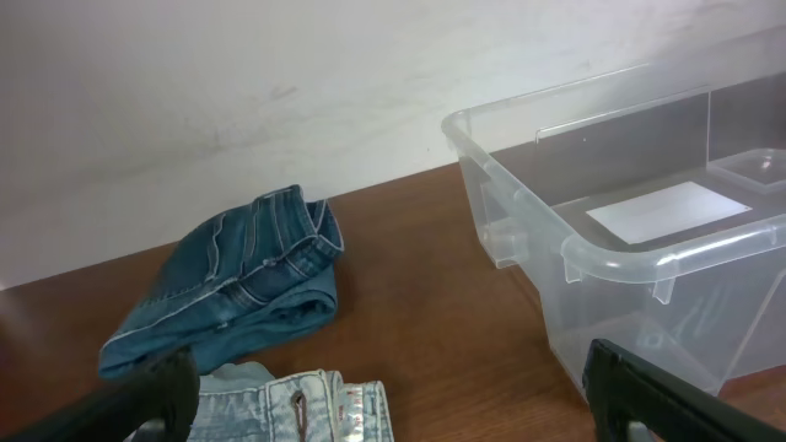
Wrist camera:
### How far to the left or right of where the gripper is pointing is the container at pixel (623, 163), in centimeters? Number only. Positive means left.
-25.2

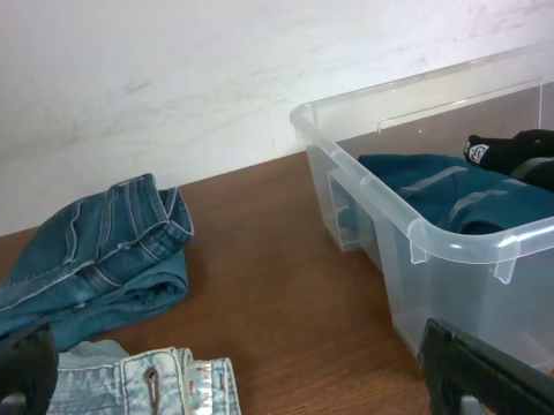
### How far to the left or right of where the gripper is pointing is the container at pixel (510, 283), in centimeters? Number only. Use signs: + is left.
-13.1

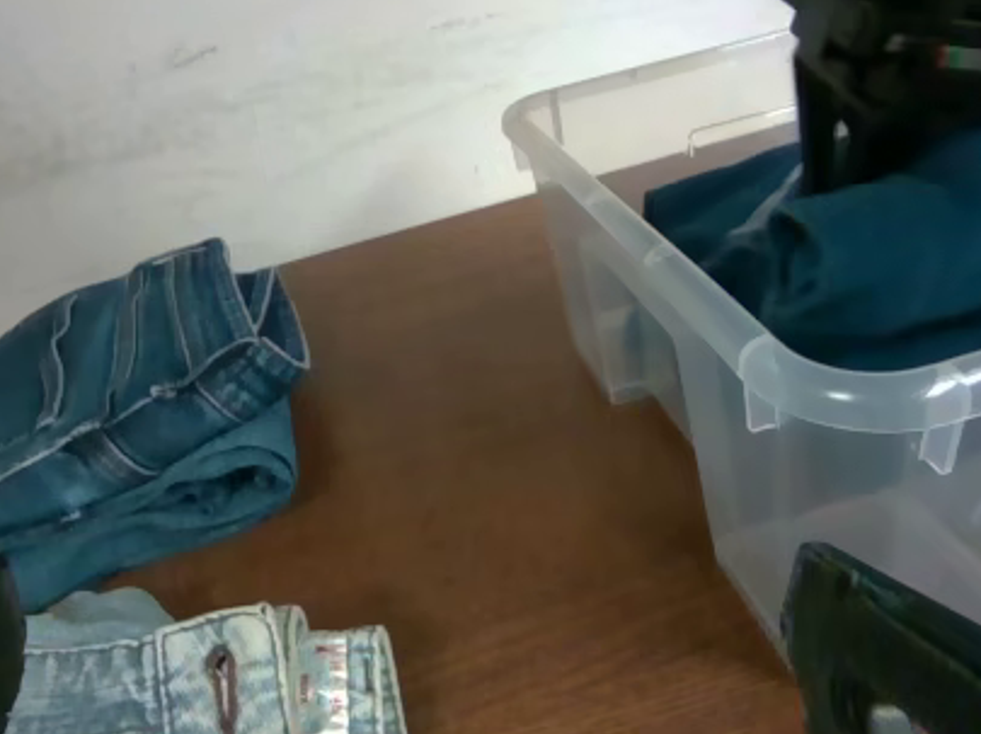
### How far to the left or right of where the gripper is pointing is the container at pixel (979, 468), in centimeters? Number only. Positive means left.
-13.5

